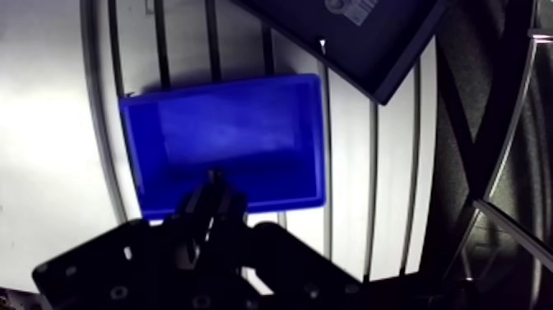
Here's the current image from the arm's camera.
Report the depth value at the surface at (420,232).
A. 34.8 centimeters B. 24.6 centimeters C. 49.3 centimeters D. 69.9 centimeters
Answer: A.
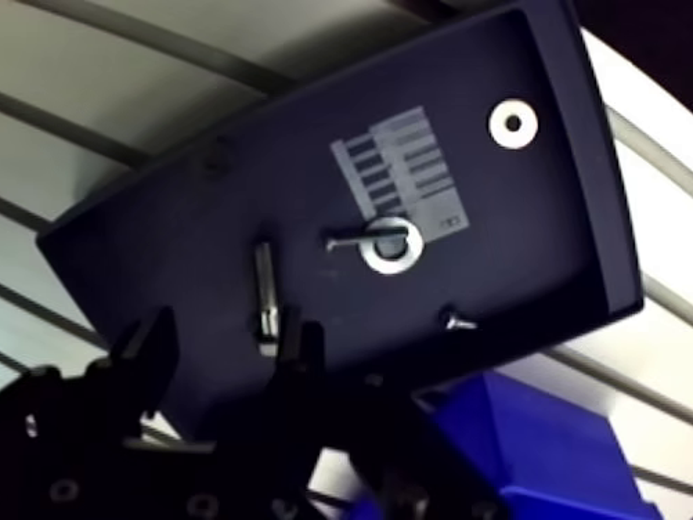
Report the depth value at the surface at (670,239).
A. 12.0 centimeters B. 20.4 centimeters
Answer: B.
